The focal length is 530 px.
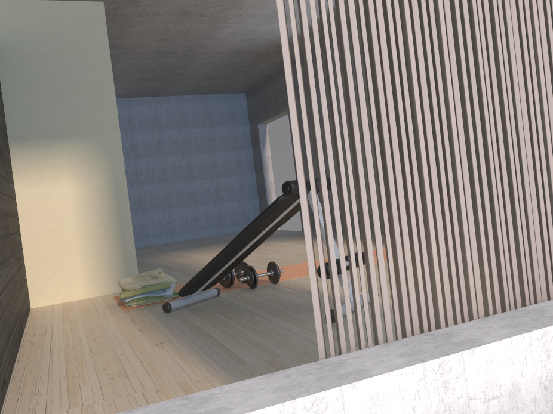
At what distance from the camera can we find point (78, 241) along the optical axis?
14.6ft

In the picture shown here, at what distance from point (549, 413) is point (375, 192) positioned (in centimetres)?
72

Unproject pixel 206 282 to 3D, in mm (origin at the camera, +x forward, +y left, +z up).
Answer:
(3508, 465, -501)

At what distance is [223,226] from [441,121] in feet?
29.6

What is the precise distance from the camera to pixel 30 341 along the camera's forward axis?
310 cm

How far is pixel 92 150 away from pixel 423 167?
143 inches

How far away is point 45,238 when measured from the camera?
4.35 meters

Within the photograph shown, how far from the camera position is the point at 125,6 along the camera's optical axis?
538cm

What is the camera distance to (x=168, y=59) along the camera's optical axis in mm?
7550

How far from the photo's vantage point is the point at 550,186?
5.54 ft

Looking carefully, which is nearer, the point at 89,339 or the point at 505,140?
the point at 505,140

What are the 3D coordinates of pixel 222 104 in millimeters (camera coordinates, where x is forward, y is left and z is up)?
(10456, 1068, 2022)

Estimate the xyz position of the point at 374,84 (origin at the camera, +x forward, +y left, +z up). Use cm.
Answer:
(148, -27, 34)

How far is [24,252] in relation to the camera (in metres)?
4.29

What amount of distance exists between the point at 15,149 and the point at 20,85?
52cm

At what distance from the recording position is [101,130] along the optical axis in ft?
14.9

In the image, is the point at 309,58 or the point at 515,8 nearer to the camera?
the point at 309,58

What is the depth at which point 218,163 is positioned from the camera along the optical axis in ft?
34.1

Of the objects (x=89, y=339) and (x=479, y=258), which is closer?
(x=479, y=258)

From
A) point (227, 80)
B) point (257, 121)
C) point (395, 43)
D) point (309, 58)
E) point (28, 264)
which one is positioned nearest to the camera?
point (309, 58)

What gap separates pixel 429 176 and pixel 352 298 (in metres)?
1.46

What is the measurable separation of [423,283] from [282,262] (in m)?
3.79

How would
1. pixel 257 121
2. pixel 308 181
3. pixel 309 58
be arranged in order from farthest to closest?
pixel 257 121 > pixel 308 181 > pixel 309 58
